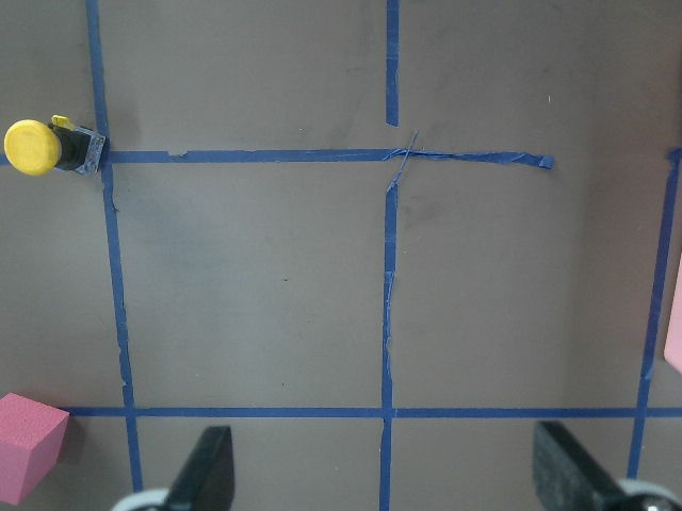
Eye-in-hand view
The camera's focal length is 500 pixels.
I'd like the distance from the camera to the surface at (526, 177). Reply in plain English.
Answer:
Roughly 0.415 m.
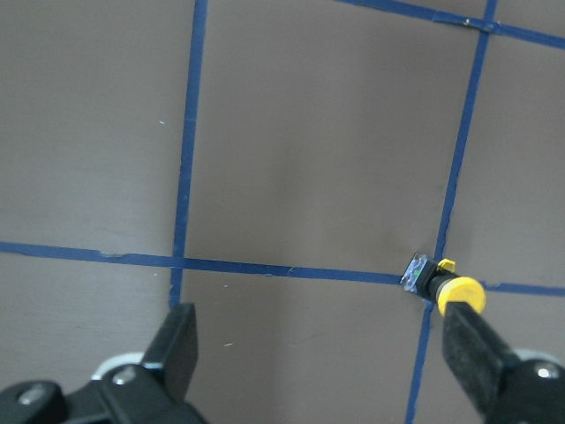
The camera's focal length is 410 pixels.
I'd like the distance from the camera to the surface at (340, 283). Reply in plain English.
Answer:
Roughly 0.383 m.
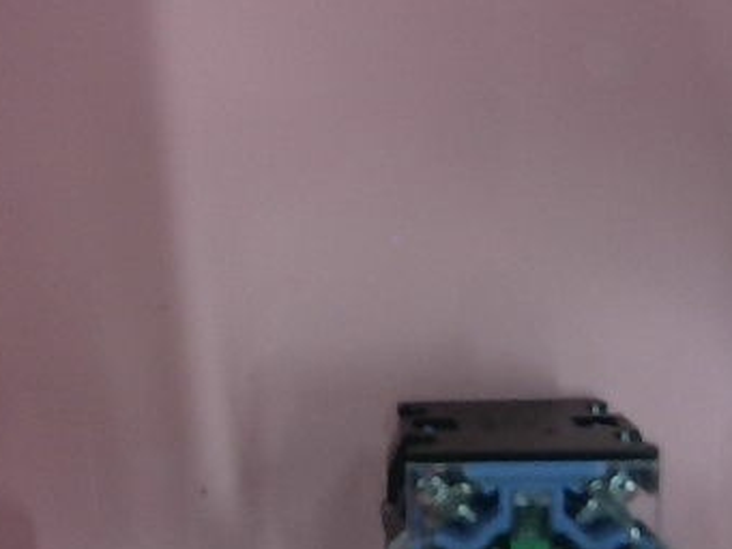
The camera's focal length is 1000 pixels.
I'd like the distance from the camera to the surface at (222, 18). Reply in plain English.
Answer:
Roughly 0.143 m.
